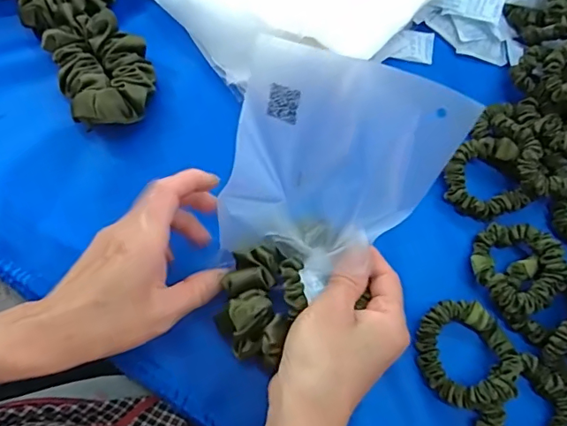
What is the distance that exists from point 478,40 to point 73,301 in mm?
374

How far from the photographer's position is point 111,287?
0.924ft

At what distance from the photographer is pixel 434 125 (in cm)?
28.2

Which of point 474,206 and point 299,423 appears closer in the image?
point 299,423

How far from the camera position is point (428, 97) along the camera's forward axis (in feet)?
0.903

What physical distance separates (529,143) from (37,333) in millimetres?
346

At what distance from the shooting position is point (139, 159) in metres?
0.385

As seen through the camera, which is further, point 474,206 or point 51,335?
point 474,206

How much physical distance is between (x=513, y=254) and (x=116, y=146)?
31.2 centimetres

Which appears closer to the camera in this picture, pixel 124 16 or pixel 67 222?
pixel 67 222

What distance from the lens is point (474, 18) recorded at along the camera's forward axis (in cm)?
41.9

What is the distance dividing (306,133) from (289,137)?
1.1 cm

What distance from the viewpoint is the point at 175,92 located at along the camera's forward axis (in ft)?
1.363

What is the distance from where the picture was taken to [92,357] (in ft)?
0.933

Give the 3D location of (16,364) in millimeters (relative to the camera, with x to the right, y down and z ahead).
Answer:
(-148, 84, 278)

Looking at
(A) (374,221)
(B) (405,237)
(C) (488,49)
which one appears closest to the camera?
(A) (374,221)

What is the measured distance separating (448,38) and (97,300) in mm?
350

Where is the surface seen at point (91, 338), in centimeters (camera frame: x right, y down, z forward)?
(-10.8, 7.1, 28.2)

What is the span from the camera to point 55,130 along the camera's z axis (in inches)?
15.60

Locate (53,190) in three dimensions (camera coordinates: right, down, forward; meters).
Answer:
(-0.173, -0.017, 0.376)

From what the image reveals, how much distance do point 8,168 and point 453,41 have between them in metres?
0.377

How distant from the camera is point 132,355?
34.5cm

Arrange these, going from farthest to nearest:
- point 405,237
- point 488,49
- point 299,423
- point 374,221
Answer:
1. point 488,49
2. point 405,237
3. point 374,221
4. point 299,423
